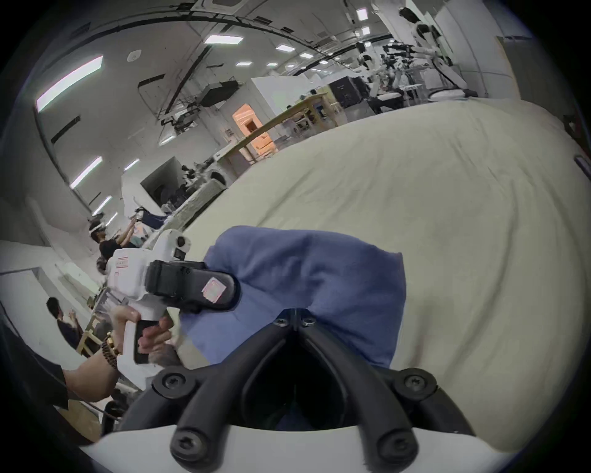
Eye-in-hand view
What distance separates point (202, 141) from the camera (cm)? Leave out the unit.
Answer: 639.7
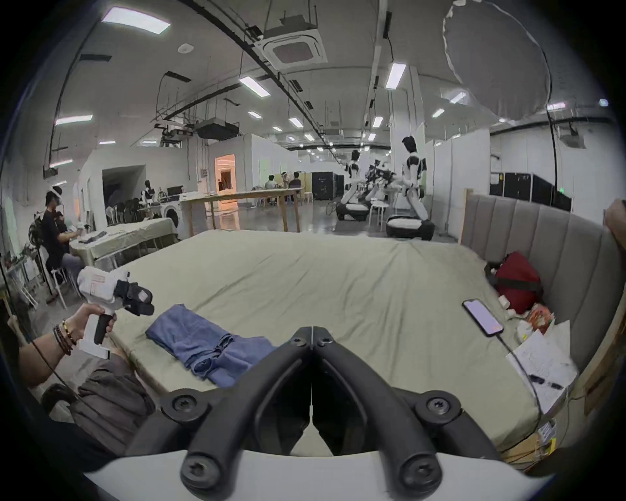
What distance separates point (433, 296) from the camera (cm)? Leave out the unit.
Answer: 50.7
